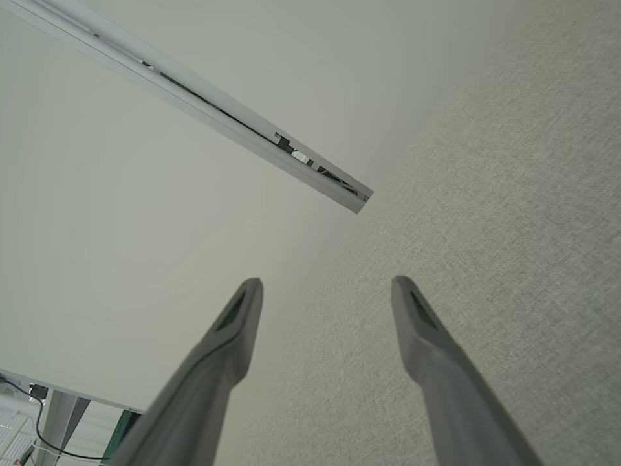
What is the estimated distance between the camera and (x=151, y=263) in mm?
773

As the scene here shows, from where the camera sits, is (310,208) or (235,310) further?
(310,208)

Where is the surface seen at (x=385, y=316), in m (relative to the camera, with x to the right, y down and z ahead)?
(0.061, 0.068, 0.261)

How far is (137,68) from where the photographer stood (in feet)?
1.86

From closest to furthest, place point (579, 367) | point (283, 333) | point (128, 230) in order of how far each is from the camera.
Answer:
point (579, 367) → point (283, 333) → point (128, 230)

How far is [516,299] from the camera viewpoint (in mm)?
168

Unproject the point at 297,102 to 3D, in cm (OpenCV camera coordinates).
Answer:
(-2.6, -25.1, 62.0)

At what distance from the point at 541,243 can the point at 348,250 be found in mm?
236

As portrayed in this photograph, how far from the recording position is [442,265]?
0.23 metres

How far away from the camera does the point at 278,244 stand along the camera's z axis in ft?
2.49

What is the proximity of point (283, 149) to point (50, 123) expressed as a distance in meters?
0.45

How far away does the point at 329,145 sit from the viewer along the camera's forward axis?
66.2 centimetres

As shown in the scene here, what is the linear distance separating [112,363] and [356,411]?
0.96 metres

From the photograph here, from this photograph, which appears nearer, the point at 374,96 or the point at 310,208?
the point at 374,96

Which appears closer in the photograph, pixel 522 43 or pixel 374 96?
pixel 522 43

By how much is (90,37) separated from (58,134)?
0.20 meters

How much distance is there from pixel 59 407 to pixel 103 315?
492 millimetres

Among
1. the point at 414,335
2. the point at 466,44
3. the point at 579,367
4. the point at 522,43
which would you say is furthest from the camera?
the point at 466,44

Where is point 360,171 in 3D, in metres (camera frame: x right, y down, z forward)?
(0.108, -0.132, 0.690)

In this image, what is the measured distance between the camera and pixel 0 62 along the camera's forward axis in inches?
21.78

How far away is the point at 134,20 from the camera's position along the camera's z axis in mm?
541

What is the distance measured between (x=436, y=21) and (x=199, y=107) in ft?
1.50

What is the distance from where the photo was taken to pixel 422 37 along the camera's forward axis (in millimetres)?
566
